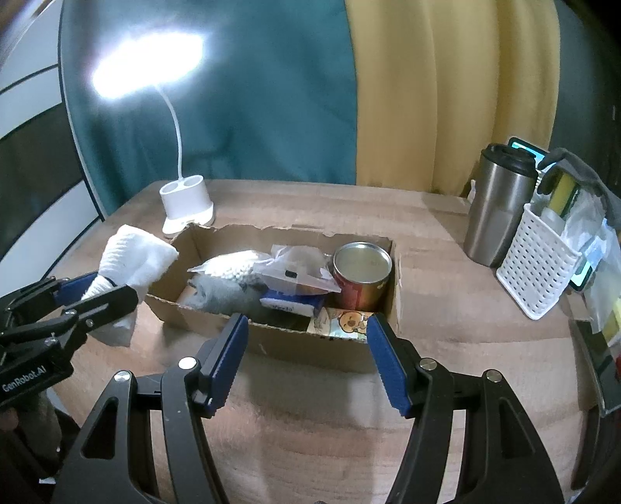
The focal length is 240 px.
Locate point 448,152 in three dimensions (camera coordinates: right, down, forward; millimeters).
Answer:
(280, -201, 387)

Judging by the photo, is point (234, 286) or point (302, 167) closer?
point (234, 286)

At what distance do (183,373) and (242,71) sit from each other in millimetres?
497

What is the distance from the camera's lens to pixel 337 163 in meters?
0.473

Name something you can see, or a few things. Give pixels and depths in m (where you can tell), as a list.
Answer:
- clear plastic bag (299, 267)
- white perforated basket (539, 267)
- steel tumbler (500, 205): 0.224 m
- blue pack (291, 304): 0.215 m
- red can (360, 279): 0.202 m
- wooden table (310, 426): 0.165 m

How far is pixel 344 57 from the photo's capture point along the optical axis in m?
0.307

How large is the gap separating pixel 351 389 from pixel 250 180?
49.9 centimetres

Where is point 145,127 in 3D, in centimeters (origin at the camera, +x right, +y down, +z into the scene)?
(-44.5, -34.4, 47.0)

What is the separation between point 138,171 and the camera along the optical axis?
56.8 centimetres

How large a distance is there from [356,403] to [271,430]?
0.078 metres

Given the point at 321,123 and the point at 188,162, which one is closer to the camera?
the point at 321,123

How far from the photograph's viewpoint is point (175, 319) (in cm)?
22.0

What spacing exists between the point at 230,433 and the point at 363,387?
12.9cm

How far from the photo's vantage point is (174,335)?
237 millimetres

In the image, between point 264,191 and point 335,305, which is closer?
point 335,305

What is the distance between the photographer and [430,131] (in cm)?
35.5

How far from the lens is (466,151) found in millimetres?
385

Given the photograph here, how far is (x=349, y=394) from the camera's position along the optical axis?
0.185 metres
